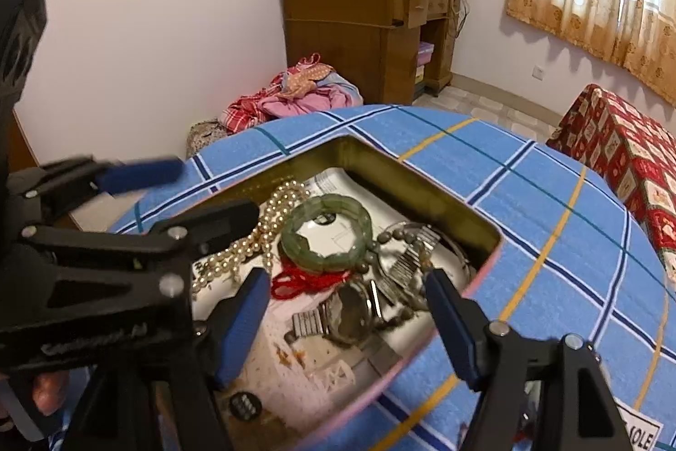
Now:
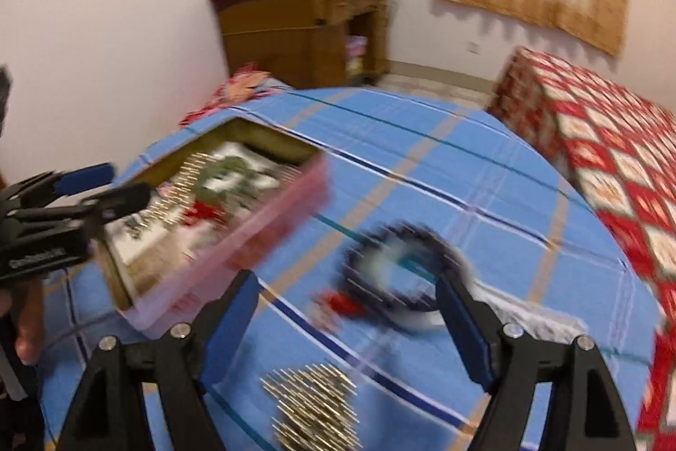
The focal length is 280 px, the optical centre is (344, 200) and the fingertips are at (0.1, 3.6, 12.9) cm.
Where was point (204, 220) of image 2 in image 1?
[304, 285]
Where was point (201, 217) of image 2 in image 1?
[300, 280]
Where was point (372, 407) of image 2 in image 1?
out of view
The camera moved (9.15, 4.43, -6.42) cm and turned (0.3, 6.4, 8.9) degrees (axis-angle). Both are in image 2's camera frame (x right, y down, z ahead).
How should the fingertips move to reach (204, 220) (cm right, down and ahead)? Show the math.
In image 1: (304, 285)
Lens distortion: too large to triangulate
Depth by eye ≈ 23.3 cm
Right of the camera ≈ -12.8 cm
Down from the camera ≈ 1.8 cm
Offset = (right, down, depth) - fingertips = (-12.8, 1.8, 23.3) - (0.1, 3.6, 12.9) = (-12.9, -1.8, 10.4) cm
Between the fingers? no
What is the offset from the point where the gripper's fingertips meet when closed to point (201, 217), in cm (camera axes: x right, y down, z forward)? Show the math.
In image 1: (300, 280)
Lens distortion: too large to triangulate
Depth by eye ≈ 23.2 cm
Right of the camera ≈ -13.0 cm
Down from the camera ≈ 1.5 cm
Offset = (right, down, depth) - fingertips = (-13.0, 1.5, 23.2) - (0.1, 3.6, 12.9) = (-13.1, -2.1, 10.3) cm
Between the fingers? no
